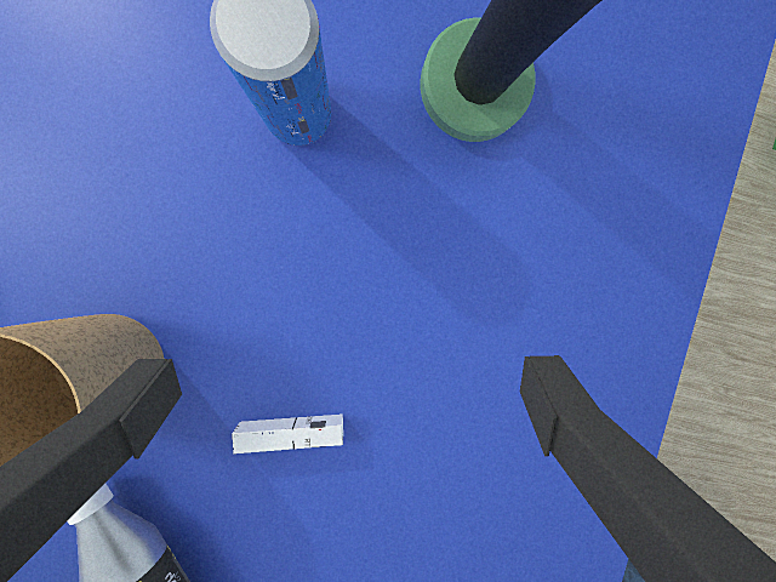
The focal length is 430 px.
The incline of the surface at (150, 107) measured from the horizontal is 0 degrees.
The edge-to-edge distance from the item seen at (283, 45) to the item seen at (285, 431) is 0.221 meters.
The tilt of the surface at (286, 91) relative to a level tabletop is 90 degrees.
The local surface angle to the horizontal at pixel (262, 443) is 0 degrees.
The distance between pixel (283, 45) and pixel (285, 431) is 0.263 meters.
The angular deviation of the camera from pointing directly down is 6 degrees.
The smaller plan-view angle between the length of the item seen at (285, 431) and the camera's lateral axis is 2 degrees.
